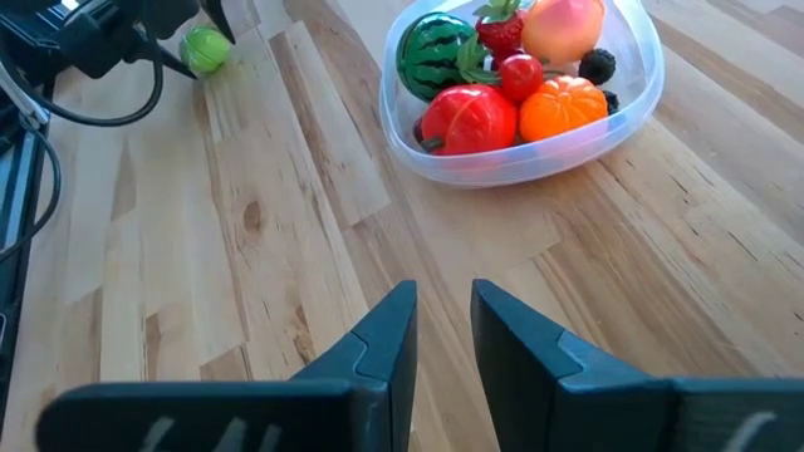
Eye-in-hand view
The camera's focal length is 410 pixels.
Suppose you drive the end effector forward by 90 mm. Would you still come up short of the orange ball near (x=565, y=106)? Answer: yes
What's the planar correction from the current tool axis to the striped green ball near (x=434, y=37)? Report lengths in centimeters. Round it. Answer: The gripper should go 1 cm right and 8 cm up.
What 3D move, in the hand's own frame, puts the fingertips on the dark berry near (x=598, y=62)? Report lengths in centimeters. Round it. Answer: The fingertips will meet the dark berry near (x=598, y=62) after a gripper-frame move of 12 cm right, 7 cm up and 20 cm forward.
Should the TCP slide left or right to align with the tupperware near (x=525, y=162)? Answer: Right, that's it.
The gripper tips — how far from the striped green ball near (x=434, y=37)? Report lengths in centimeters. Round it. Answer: Around 23 cm, I'd say.
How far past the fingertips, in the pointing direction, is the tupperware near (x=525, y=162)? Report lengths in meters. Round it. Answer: It's 0.15 m.
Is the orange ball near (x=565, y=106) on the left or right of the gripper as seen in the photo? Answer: Right, that's it.
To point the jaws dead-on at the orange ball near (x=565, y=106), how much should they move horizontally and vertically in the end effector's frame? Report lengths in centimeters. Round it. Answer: The sideways and vertical offset from the gripper's axis to the orange ball near (x=565, y=106) is 9 cm right and 4 cm up.
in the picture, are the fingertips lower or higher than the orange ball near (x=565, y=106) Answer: In the picture, the fingertips appear lower than the orange ball near (x=565, y=106).
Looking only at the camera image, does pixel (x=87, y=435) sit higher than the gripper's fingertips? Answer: No.
